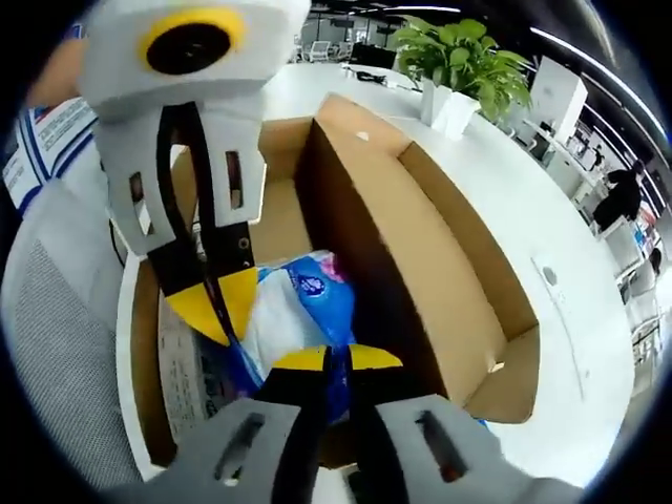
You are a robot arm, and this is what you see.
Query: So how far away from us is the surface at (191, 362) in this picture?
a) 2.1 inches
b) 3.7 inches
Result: b) 3.7 inches
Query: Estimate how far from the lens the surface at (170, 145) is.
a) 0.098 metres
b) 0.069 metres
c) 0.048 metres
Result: b) 0.069 metres
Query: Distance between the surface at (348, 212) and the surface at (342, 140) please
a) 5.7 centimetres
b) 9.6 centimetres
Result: b) 9.6 centimetres
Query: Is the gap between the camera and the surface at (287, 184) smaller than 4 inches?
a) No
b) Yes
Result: a) No
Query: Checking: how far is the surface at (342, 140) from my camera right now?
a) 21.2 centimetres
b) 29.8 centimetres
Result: a) 21.2 centimetres
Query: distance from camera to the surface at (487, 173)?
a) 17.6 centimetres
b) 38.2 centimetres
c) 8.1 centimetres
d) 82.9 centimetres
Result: b) 38.2 centimetres
